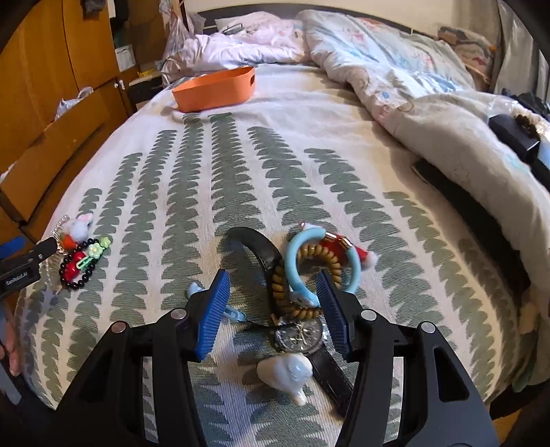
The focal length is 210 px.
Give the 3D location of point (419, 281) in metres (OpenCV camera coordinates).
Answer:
(0.131, 0.054, 0.150)

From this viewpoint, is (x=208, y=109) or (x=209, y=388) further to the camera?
(x=208, y=109)

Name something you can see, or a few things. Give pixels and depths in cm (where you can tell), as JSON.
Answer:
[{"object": "dark dial", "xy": [300, 335], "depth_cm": 13.7}, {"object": "glossy white bird figurine", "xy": [287, 372], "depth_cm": 10.2}, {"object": "brown coiled hair tie", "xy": [281, 279]}, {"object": "pale blue ring-shaped hair tie", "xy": [355, 263]}]

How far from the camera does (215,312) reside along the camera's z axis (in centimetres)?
8.7

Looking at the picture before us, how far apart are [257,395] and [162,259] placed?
0.498 feet

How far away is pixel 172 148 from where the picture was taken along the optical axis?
1.121 feet

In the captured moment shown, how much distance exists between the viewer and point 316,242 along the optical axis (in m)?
0.154

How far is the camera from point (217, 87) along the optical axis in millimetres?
385

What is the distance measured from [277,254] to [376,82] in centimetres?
46.1

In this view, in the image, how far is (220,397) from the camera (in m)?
0.112

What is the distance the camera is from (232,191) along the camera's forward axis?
225 mm

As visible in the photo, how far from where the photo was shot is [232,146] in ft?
0.985

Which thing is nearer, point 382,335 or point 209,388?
point 382,335

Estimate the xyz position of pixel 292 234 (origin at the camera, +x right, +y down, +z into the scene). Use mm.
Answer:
(18, 12, 188)

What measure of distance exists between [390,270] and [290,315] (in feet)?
0.315

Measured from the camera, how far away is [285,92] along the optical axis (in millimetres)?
439

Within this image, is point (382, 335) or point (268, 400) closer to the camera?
point (382, 335)

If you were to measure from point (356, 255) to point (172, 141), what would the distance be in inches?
14.76
